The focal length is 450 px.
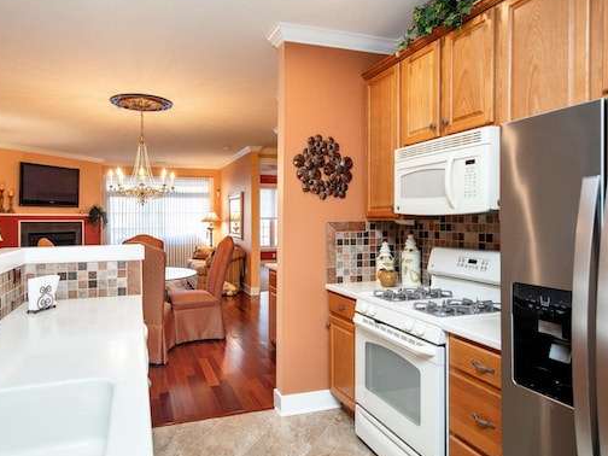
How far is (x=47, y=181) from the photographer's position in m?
7.67

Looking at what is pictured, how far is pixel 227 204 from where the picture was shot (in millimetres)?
9206

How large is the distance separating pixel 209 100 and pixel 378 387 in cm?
342

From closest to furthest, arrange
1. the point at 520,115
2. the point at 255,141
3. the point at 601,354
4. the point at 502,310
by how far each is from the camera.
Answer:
the point at 601,354 → the point at 502,310 → the point at 520,115 → the point at 255,141

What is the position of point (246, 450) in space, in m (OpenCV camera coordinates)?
(-0.32, 1.23, 2.43)

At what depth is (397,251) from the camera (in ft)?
10.4

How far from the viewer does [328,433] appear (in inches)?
104

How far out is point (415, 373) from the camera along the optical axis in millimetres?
2021

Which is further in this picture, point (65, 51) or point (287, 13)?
point (65, 51)

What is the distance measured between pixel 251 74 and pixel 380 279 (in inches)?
82.2

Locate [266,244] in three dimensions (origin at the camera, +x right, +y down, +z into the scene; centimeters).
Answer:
(-93, 40, 1087)

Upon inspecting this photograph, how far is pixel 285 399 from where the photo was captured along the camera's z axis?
9.43 feet

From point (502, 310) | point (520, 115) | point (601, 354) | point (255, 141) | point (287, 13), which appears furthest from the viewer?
point (255, 141)

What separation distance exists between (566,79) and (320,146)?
153 cm

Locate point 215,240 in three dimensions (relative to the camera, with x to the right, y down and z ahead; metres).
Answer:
(-1.97, 0.28, 9.82)

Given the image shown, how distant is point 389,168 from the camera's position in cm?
283

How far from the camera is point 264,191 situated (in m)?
11.0

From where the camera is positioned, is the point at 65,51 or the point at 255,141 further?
the point at 255,141

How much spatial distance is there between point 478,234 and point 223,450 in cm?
185

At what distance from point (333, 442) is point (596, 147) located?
2057 millimetres

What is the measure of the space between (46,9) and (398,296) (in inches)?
103

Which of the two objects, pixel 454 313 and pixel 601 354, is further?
pixel 454 313

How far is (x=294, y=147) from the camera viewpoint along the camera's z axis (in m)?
2.91
